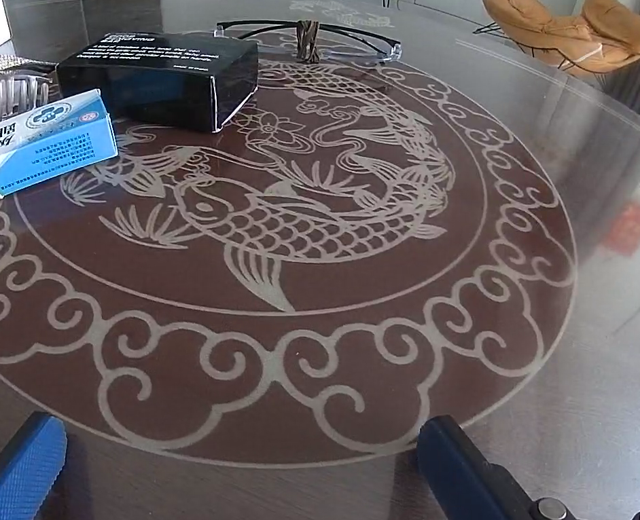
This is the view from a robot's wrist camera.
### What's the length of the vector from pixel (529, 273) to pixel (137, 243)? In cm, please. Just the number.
16.3

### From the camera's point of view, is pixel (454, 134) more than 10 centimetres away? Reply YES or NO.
YES.

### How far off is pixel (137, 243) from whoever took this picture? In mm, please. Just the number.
146

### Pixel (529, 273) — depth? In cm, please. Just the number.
16.9

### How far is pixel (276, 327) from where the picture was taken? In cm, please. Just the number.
13.2

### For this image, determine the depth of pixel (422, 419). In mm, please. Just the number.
119

